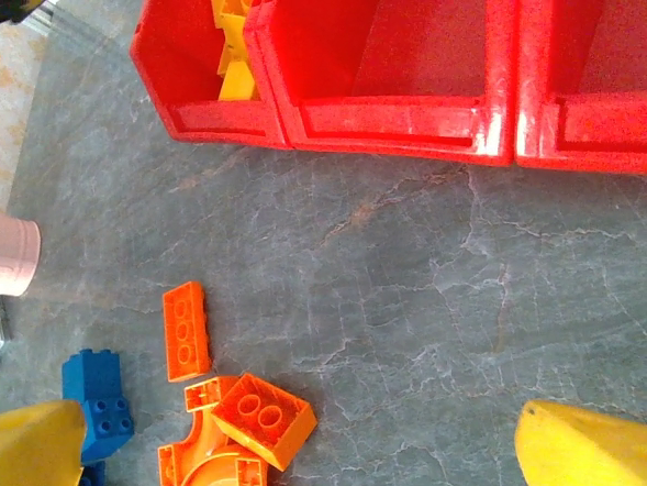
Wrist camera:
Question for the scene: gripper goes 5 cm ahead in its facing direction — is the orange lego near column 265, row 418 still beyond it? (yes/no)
Yes.

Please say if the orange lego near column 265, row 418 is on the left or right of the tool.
Left.

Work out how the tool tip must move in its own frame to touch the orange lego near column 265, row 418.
Left 1.9 cm, down 10.5 cm and forward 10.1 cm.

